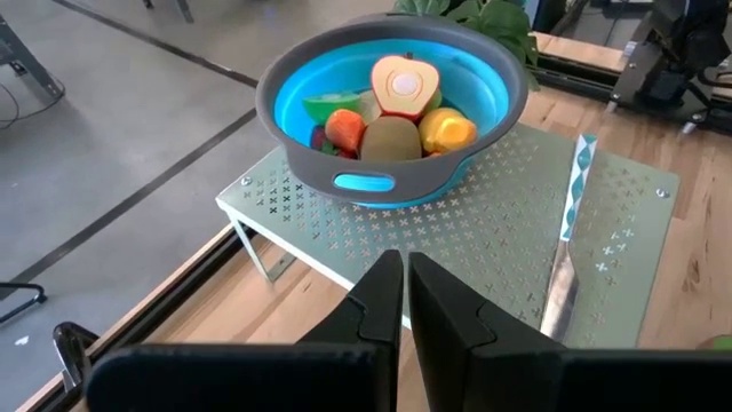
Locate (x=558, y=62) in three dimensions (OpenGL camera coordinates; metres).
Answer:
(0.342, 0.264, -0.660)

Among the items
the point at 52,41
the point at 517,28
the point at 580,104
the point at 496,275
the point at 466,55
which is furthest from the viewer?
the point at 52,41

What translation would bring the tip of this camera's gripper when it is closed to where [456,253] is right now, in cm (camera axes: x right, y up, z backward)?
(5.4, -1.3, -15.7)

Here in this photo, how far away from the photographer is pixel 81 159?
1.963 m

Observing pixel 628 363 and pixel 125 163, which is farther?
pixel 125 163

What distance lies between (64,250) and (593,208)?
6.453 feet

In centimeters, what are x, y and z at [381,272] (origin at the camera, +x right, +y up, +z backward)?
(0.3, -1.5, -8.9)

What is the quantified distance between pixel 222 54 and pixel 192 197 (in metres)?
1.395

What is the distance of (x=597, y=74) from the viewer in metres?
0.636

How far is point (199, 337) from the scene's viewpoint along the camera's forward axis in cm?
39.7

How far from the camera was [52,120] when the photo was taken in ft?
7.288

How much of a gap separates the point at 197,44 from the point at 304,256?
119.25 inches

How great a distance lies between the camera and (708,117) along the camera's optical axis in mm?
543

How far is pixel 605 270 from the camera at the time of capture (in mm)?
250

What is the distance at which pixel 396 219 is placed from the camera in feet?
0.954

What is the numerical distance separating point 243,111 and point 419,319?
2.262 m

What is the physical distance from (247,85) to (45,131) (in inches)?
47.14

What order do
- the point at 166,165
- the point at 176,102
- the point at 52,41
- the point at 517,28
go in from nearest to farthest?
the point at 517,28
the point at 166,165
the point at 176,102
the point at 52,41

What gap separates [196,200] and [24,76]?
199.0 centimetres

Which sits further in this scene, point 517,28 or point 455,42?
point 517,28

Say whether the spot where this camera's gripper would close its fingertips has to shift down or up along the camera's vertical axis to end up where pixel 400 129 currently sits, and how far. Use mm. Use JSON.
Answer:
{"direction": "up", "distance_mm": 80}

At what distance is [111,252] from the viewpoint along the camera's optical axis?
1543 mm

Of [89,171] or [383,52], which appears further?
[89,171]

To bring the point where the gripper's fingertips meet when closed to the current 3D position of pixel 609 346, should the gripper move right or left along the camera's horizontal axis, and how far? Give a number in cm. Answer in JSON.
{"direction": "right", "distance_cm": 13.4}

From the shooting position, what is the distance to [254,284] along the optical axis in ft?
1.428

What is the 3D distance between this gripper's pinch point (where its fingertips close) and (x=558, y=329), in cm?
16.7

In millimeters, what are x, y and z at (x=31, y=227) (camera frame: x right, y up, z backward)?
(-1537, -82, -1673)
